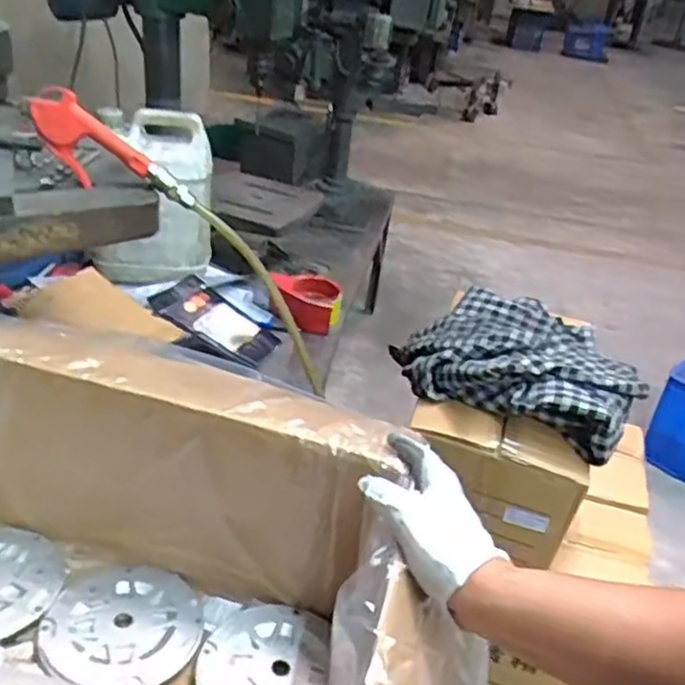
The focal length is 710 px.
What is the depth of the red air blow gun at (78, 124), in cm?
71.6
